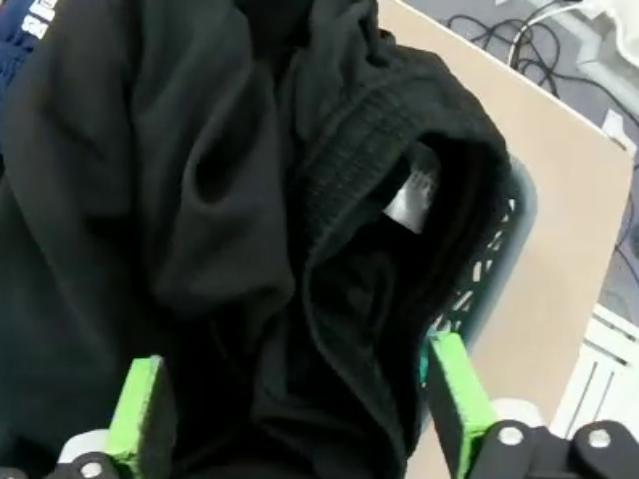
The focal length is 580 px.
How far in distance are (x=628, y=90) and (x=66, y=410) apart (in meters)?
1.73

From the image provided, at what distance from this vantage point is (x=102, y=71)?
15.2 centimetres

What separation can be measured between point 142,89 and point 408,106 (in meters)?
0.08

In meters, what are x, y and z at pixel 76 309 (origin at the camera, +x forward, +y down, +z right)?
(0.151, 0.020, -0.067)

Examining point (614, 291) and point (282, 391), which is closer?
point (282, 391)

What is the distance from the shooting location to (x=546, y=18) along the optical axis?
1481 mm

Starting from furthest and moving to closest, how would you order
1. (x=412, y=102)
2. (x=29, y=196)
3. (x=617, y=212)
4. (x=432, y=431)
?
(x=617, y=212)
(x=432, y=431)
(x=412, y=102)
(x=29, y=196)

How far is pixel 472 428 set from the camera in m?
0.10

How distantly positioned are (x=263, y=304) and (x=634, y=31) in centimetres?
158.3

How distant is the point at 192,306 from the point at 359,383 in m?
0.06

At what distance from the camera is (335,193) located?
17.2 centimetres

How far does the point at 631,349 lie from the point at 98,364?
0.61m

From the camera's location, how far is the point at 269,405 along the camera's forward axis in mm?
182

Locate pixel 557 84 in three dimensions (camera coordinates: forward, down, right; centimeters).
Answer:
(147.4, -42.0, 66.0)

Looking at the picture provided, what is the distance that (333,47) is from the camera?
0.18m

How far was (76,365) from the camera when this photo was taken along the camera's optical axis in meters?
0.16

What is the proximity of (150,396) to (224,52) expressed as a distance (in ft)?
0.31

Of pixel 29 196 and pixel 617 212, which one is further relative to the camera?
pixel 617 212

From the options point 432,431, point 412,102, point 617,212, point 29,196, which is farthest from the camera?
point 617,212

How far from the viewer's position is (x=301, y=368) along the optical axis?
188 millimetres

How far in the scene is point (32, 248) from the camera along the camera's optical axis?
0.15 meters

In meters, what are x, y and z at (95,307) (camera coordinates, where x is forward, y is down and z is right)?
(0.153, 0.020, -0.062)

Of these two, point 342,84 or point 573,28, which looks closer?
point 342,84
